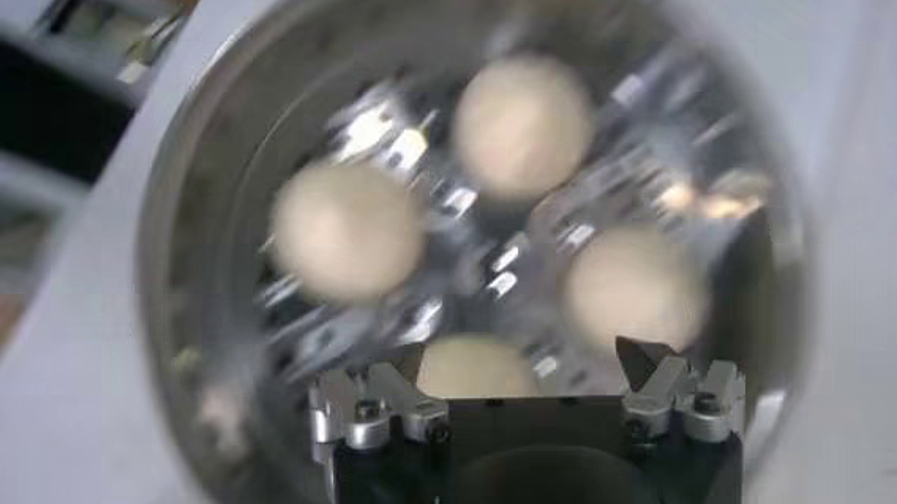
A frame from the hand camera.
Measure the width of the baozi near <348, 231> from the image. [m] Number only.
0.074
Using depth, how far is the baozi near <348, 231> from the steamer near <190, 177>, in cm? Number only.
7.1
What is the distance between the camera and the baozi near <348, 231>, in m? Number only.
0.252
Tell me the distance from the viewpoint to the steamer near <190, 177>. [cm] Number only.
22.7
